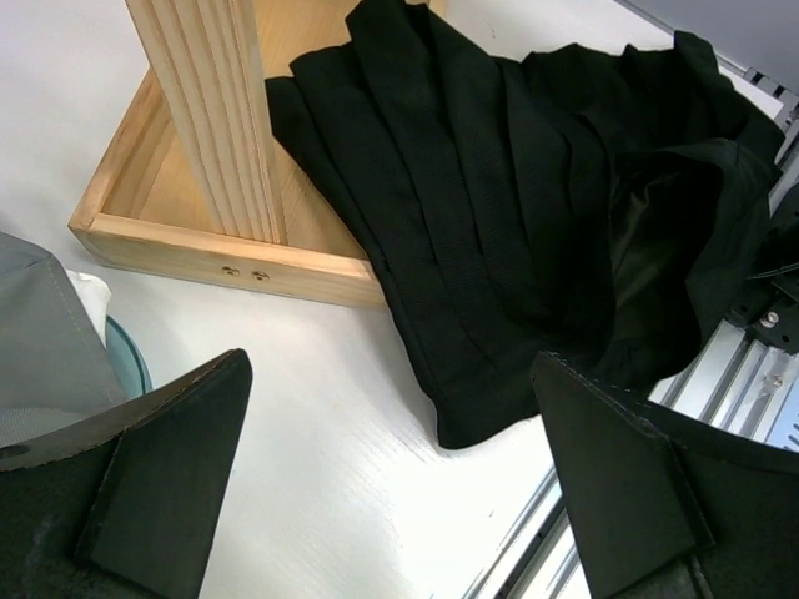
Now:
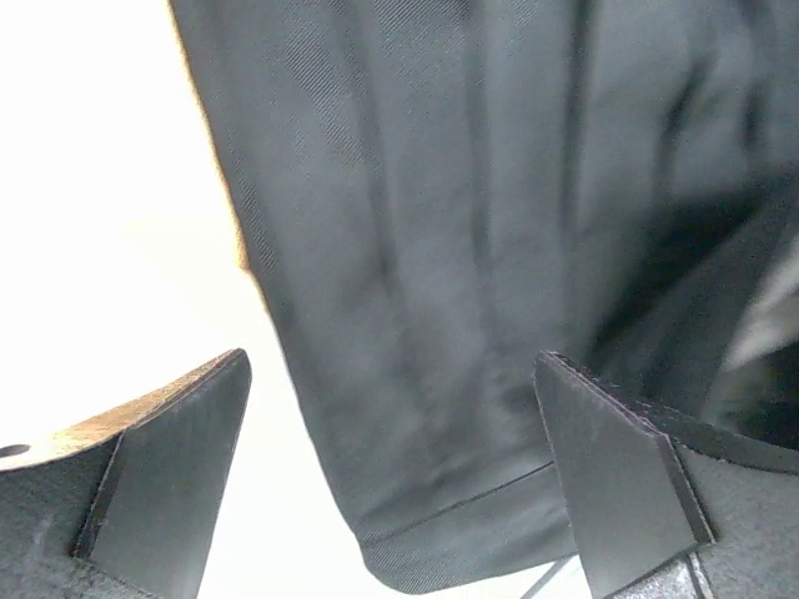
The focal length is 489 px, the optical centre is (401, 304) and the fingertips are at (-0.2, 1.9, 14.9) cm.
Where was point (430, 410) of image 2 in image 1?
[467, 329]
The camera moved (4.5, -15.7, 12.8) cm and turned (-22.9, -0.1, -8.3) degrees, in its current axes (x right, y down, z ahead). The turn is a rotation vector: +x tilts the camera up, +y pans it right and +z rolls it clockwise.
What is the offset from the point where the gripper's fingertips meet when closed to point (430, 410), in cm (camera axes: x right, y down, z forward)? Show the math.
In image 1: (467, 329)
Lens distortion: small
Corrected for the turn = (467, 329) rotated by (22.9, 0.1, 8.3) degrees = (482, 137)
Disparity in y = 137 − 410 = -273 px
Pixels from centre = 137 − 304 = -167 px
Depth = (focal length × move down − pixels from centre × move ahead) / disparity = (489 × (-15.7) − (-167) × 12.8) / (-273) = (-7677.3 − (-2137.6)) / (-273) = -5539.7 / (-273) = 20.3 cm
Right of the camera = (x − centre x) × depth / focal length = (430 − 401) × 20.3 / 489 = 1.2 cm
Down from the camera = (y − centre y) × depth / focal length = (410 − 304) × 20.3 / 489 = 4.4 cm
From the fingertips = (right, down, depth) − fingertips = (1.2, 4.4, 20.3) − (-0.2, 1.9, 14.9) = (1.4, 2.5, 5.4) cm
If I closed now, would that point be between the fingertips? no
